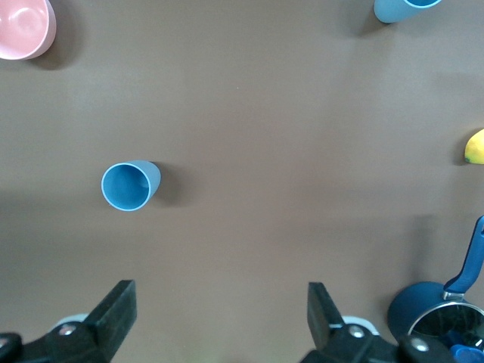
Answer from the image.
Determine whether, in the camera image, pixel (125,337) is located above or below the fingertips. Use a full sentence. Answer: Pixel (125,337) appears below the fingertips in the camera image.
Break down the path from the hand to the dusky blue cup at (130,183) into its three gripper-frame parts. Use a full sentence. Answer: The move that takes the tool tip to the dusky blue cup at (130,183), in its own frame, is 194 mm to the left, 15 mm up and 378 mm forward.
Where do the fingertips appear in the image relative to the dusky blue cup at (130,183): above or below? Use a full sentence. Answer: In the image, the fingertips are below the dusky blue cup at (130,183).
